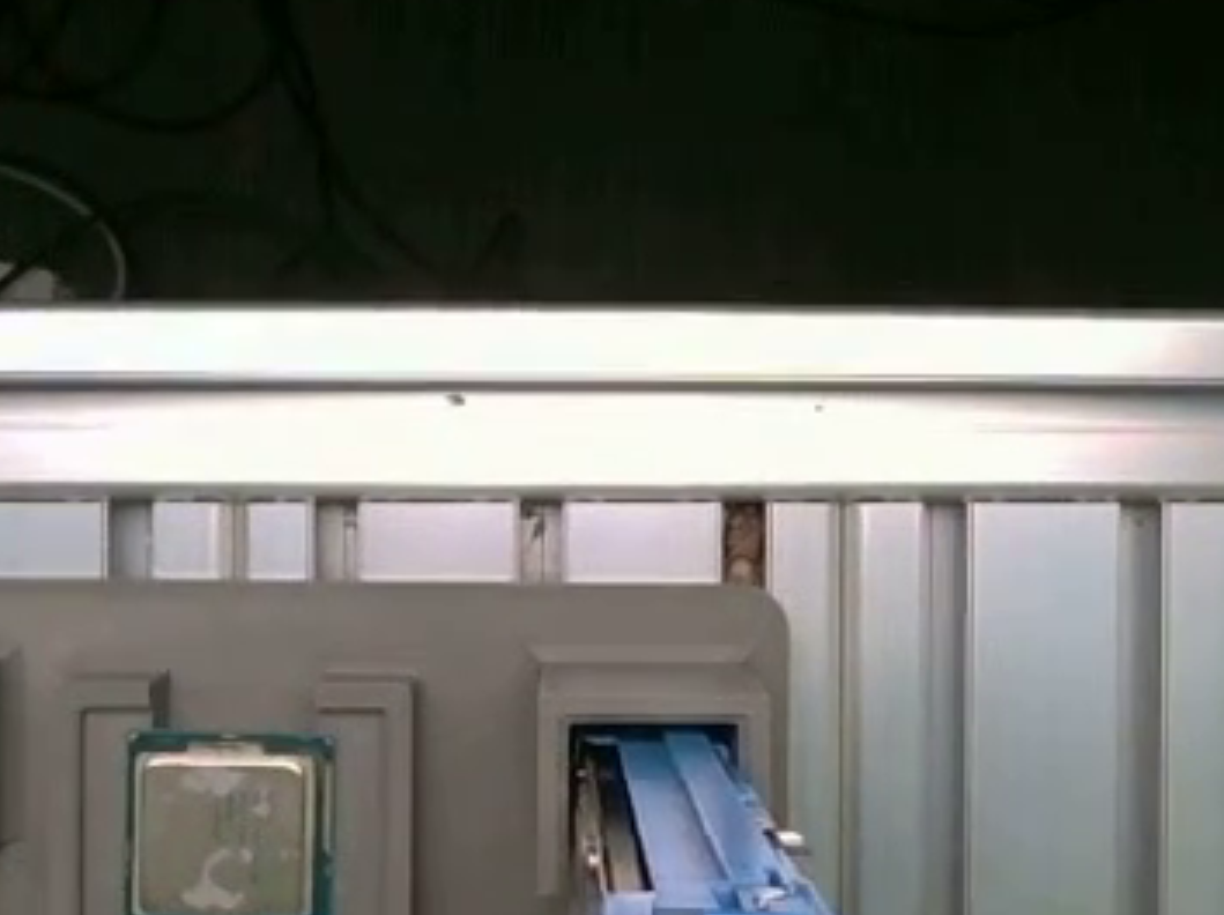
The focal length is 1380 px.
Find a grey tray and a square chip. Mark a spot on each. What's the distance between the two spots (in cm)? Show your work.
Grey tray: at (459, 653), depth: about 25.8 cm
Square chip: at (227, 833), depth: about 24.4 cm
Difference in the image plane: about 5.0 cm
Depth difference = 25.8 - 24.4 = 1.4 cm
Distance = sqrt(difference in the image plane^2 + depth difference^2) = sqrt(5.0^2 + 1.4^2) = 5.2 cm
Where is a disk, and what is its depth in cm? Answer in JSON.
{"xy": [712, 885], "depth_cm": 14.8}
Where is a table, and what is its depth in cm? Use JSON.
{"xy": [1201, 757], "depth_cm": 27.5}
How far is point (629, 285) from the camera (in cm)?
110.7
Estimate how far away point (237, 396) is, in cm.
26.6
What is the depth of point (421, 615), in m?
0.26
